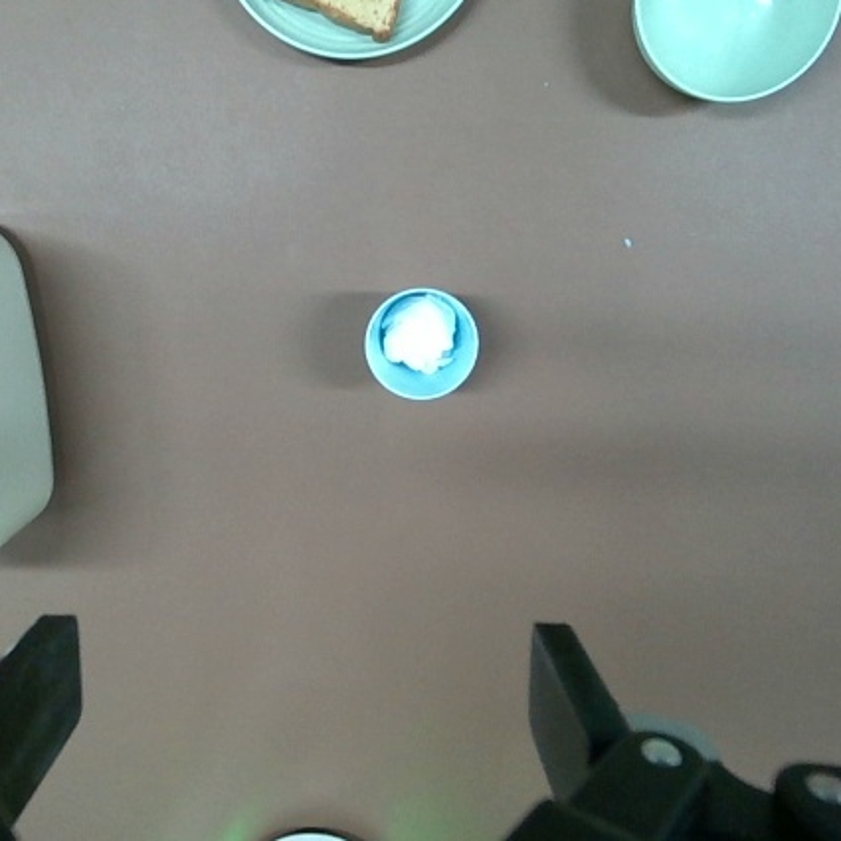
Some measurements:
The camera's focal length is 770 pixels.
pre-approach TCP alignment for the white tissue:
Right 2.3 inches, up 2.4 inches
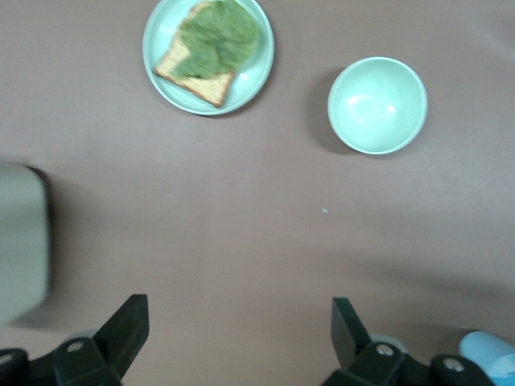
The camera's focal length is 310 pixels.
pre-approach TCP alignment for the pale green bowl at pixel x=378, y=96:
Right 7.5 inches, up 7.4 inches
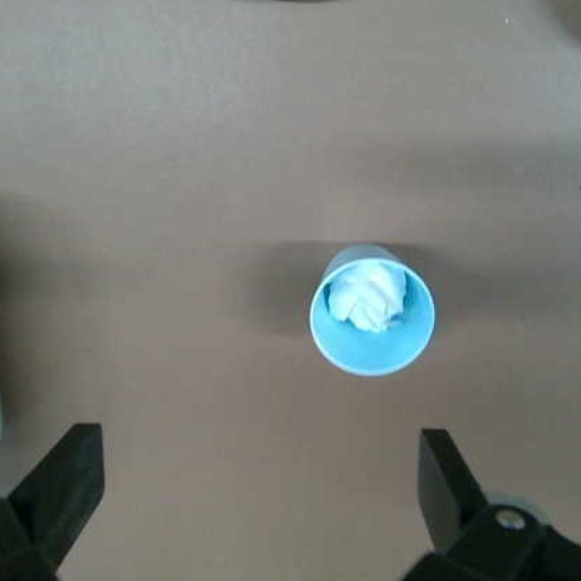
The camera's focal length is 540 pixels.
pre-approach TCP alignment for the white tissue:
Right 2.3 inches, up 0.6 inches
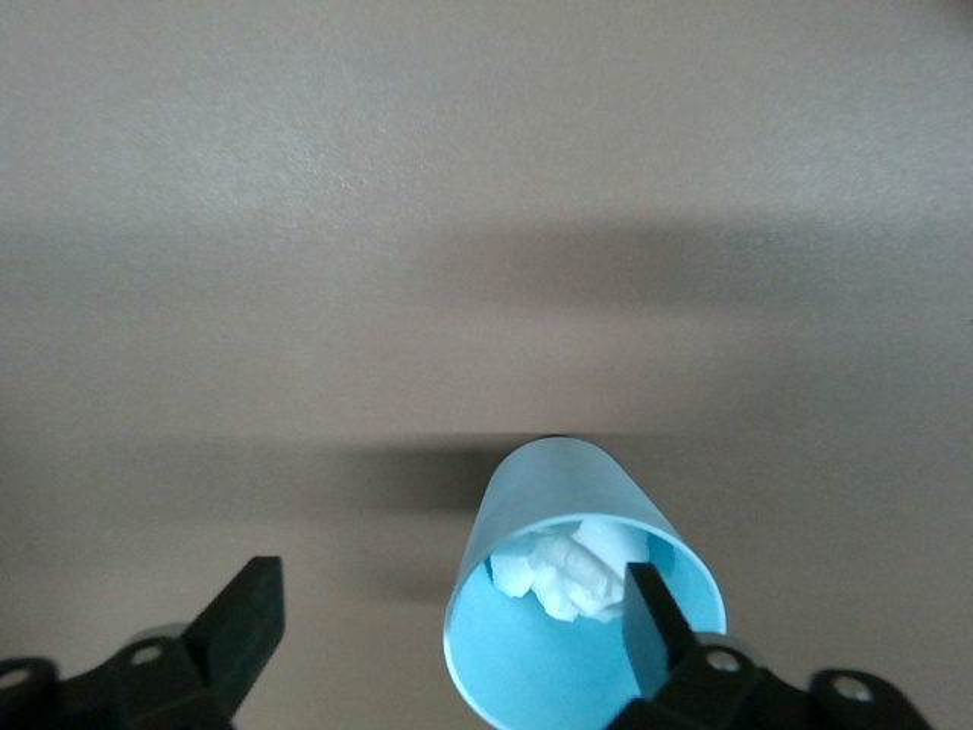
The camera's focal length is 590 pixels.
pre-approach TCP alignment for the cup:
Right 0.9 inches, down 1.5 inches
